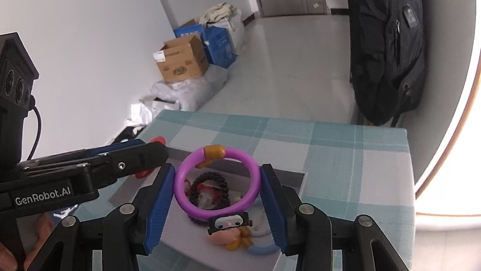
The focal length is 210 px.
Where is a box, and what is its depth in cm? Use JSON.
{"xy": [181, 59], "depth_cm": 113.6}
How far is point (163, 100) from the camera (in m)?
1.221
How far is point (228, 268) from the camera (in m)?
0.158
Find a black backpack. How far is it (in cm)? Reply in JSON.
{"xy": [384, 36], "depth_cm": 25.7}
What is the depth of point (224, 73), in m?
1.270
